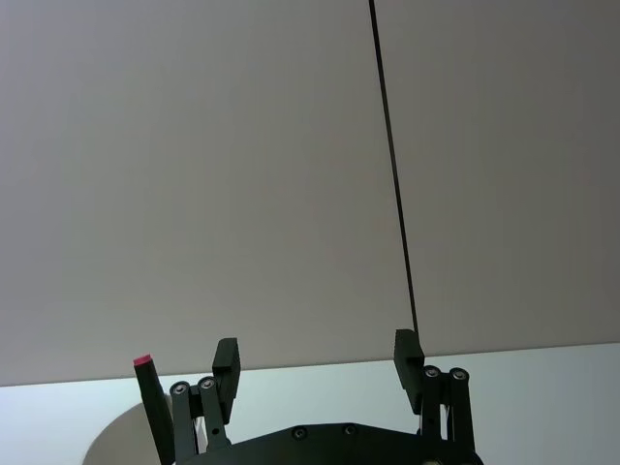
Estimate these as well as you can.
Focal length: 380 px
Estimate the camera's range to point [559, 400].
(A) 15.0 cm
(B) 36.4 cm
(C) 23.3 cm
(B) 36.4 cm

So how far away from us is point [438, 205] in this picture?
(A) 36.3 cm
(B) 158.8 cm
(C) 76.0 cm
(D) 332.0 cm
(A) 36.3 cm

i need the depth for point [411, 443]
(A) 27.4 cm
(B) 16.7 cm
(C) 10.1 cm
(C) 10.1 cm

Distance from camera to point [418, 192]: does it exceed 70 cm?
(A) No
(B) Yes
(A) No

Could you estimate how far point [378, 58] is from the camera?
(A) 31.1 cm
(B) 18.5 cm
(A) 31.1 cm

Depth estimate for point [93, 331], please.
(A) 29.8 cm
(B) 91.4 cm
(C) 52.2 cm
(C) 52.2 cm

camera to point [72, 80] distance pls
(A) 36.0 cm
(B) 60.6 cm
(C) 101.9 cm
(A) 36.0 cm

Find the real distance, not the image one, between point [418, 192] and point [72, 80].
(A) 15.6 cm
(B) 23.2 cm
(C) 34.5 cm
(C) 34.5 cm

